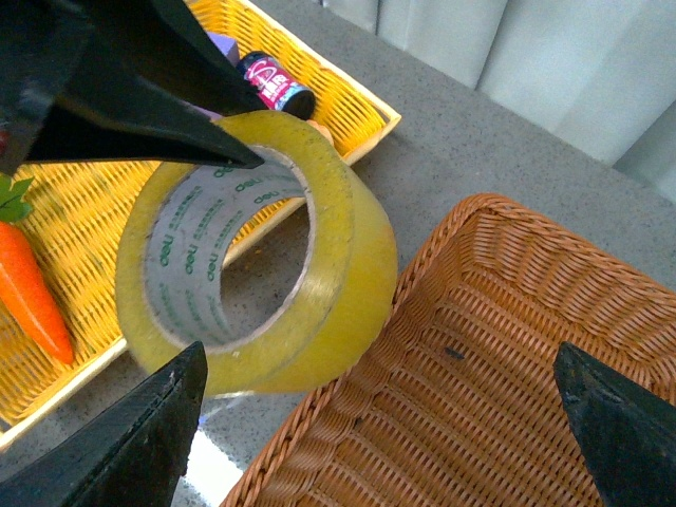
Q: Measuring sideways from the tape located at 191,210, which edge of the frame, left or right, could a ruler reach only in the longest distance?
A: right
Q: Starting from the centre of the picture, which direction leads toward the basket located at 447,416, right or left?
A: right
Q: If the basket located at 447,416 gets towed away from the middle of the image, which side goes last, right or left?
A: left
